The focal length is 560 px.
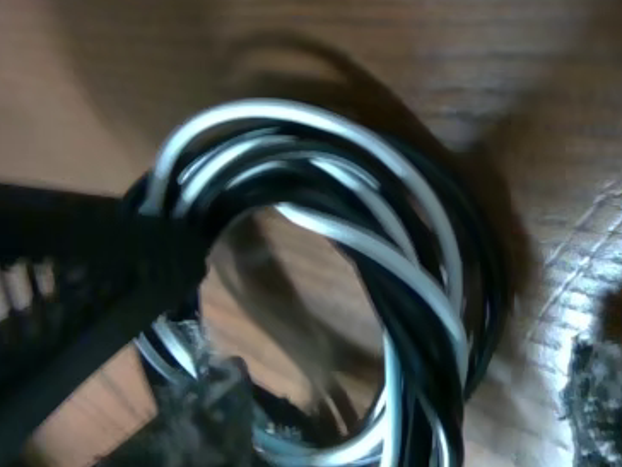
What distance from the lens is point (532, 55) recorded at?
3.29 inches

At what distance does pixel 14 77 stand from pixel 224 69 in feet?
0.377

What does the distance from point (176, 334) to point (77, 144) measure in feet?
0.300

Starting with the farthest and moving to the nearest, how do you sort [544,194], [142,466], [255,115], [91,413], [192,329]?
[91,413]
[192,329]
[255,115]
[544,194]
[142,466]

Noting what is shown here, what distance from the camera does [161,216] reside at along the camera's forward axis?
0.134 meters

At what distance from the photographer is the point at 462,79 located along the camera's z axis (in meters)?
0.094

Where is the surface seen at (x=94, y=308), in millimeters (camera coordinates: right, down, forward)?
(-43, 15, 121)

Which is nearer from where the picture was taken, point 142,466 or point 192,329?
point 142,466

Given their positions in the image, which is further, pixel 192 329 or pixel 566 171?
pixel 192 329

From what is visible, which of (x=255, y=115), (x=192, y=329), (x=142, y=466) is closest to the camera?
(x=142, y=466)

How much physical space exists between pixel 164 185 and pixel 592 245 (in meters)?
0.094

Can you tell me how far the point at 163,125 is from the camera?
16.0cm

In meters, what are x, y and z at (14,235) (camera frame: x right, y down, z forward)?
(-0.051, 0.000, 0.106)

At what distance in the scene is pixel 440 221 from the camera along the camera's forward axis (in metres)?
0.101

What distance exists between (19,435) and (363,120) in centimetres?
8.8

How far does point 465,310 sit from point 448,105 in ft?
0.136

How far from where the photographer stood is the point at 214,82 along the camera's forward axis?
13.9cm

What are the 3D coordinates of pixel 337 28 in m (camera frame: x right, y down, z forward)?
(0.005, -0.040, 0.108)

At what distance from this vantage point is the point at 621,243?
0.085 metres

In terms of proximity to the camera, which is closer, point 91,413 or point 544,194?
point 544,194

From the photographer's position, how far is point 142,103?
6.42 inches

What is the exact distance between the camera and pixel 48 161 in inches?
8.59

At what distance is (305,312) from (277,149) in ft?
0.169
